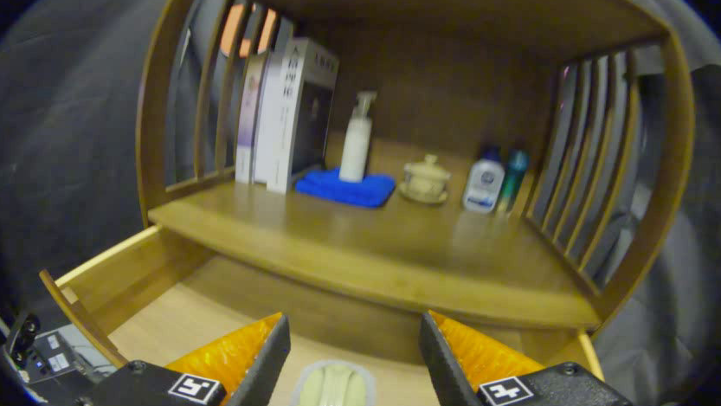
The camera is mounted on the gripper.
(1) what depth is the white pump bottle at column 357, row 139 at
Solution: 0.482 m
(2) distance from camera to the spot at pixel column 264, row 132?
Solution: 0.396 m
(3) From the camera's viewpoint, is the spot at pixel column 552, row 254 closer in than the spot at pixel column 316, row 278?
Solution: nope
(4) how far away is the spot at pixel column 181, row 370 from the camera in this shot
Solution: 0.069 m
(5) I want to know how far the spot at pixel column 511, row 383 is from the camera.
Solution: 0.060 m
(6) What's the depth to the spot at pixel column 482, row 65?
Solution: 0.424 m
